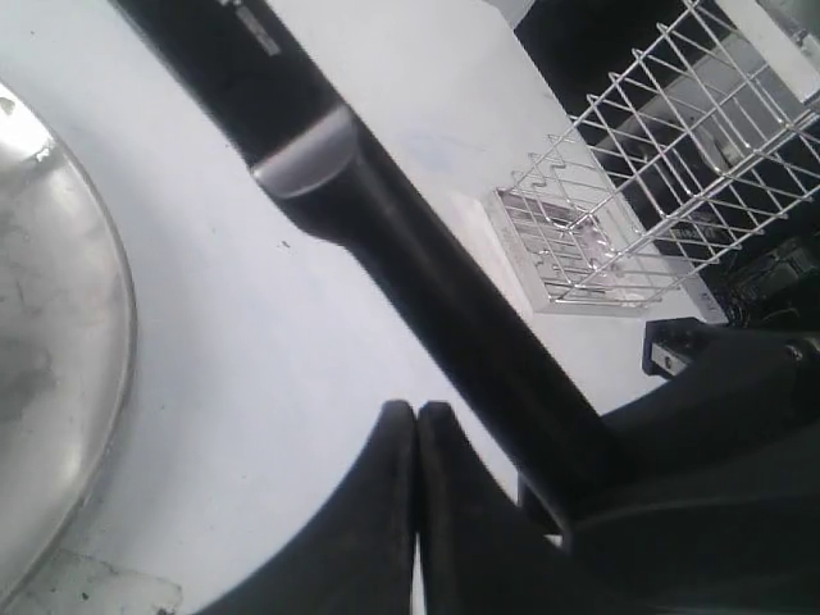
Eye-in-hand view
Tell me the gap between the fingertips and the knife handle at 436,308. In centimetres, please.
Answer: Close to 3.1 centimetres.
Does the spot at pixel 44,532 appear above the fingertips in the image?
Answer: No.
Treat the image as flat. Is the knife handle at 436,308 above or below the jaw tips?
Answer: The knife handle at 436,308 appears above the jaw tips in the image.
